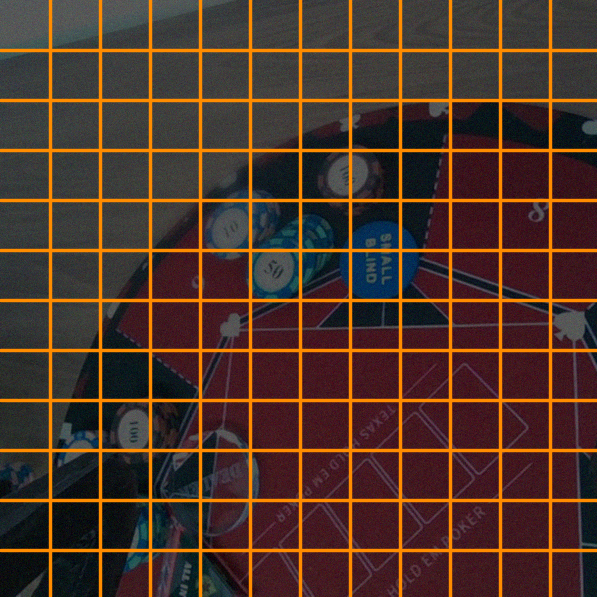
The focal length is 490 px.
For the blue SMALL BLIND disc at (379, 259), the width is 48 mm.
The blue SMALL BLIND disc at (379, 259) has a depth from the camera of 286 mm.
